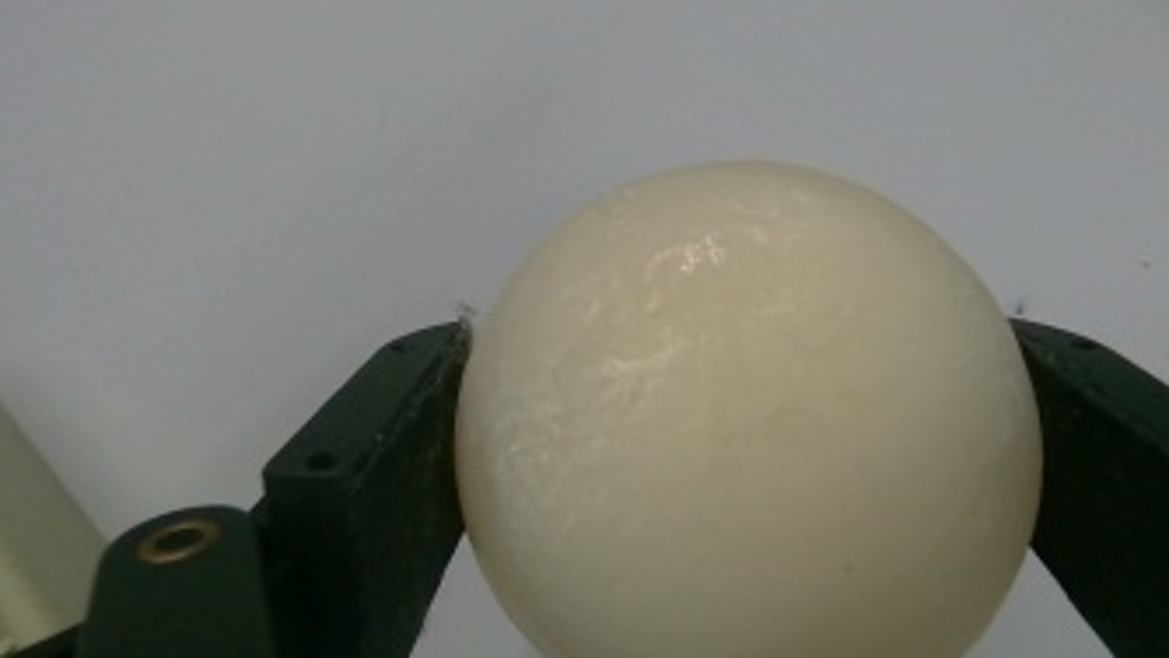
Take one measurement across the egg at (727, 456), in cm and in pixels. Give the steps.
True size ≈ 6.1 cm
Endpoints: (466, 522), (1026, 382)
Size in pixels = √((1026 - 466)² + (522 - 382)²) = 577 px
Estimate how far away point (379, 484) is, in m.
0.070
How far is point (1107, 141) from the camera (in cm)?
21.5
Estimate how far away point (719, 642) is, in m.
0.071
